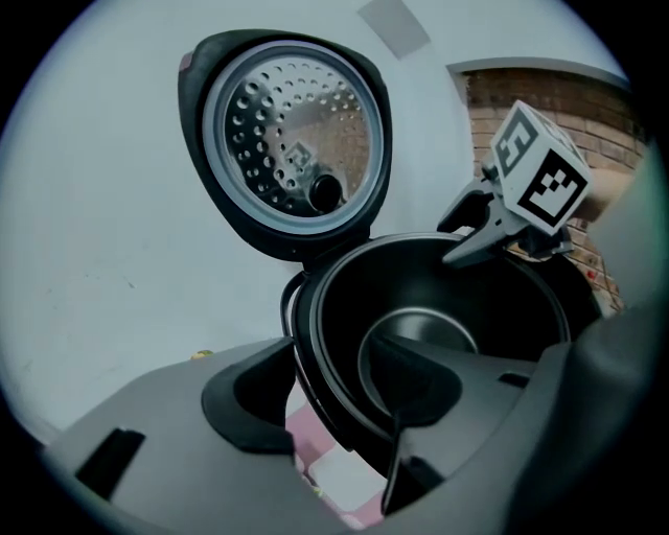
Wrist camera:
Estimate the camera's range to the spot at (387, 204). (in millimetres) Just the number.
463
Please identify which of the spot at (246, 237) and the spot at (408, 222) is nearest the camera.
spot at (246, 237)
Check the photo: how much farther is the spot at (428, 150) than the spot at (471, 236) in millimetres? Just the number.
290
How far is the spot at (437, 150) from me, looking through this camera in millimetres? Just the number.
414
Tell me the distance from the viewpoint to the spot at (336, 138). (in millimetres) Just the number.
166
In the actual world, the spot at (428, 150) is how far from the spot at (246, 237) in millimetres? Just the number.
639
